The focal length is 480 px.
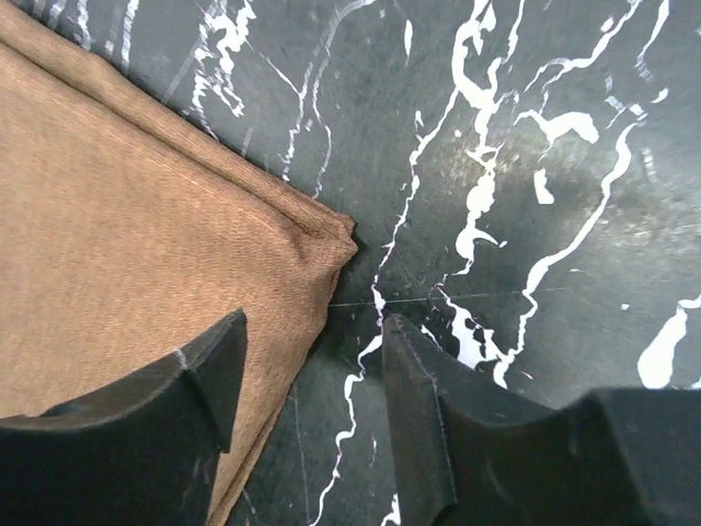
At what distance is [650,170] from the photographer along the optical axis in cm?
14.6

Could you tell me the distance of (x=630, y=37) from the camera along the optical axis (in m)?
0.14

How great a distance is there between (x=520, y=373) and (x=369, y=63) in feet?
0.40

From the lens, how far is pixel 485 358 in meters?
0.17

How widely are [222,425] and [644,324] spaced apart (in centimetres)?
13.0

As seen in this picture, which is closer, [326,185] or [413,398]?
[413,398]

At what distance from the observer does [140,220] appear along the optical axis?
198mm

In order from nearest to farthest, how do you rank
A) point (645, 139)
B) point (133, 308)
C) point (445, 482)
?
point (445, 482)
point (645, 139)
point (133, 308)

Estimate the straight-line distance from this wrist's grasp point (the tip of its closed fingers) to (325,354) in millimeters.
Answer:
43

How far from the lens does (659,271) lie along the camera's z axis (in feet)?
0.49

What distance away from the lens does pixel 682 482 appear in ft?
0.10

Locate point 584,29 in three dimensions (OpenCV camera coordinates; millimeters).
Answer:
(72, -72, 148)

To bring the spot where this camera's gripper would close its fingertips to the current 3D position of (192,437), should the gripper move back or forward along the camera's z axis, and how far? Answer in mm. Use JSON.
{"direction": "back", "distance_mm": 60}

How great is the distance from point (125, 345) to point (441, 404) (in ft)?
0.58

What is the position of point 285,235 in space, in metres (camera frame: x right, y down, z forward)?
(-0.023, -0.010, 0.168)

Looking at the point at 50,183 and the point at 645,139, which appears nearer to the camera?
the point at 645,139

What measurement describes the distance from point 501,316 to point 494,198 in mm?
40

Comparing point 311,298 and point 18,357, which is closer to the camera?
point 311,298

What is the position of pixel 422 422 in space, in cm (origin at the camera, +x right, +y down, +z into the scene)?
(1.3, 2.8, 8.4)

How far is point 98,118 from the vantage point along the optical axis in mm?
190

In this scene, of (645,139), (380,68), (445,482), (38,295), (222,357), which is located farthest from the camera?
(38,295)

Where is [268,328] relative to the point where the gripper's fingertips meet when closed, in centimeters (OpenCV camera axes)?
(-1.8, 0.5, 2.8)

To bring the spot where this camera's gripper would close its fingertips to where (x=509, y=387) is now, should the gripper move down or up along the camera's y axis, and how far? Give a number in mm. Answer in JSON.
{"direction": "down", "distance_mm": 24}

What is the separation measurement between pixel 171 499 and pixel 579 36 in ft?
0.54

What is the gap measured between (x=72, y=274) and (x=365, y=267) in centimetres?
14.0

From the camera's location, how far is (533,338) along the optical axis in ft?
0.53

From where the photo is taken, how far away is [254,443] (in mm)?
197
